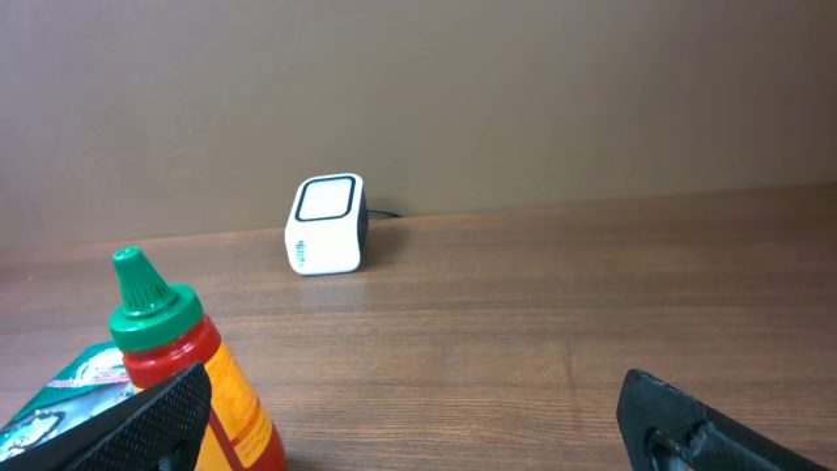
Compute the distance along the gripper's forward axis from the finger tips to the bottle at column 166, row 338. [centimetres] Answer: 9.7 centimetres
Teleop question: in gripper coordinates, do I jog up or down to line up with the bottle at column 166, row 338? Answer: down
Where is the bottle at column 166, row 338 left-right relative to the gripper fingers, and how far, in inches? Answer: 4.9 inches left
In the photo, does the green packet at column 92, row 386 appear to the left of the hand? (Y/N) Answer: Y
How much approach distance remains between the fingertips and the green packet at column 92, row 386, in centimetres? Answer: 20.1 centimetres
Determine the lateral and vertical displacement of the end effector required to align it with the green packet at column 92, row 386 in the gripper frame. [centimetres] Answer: 28.0 centimetres left / 19.9 centimetres down
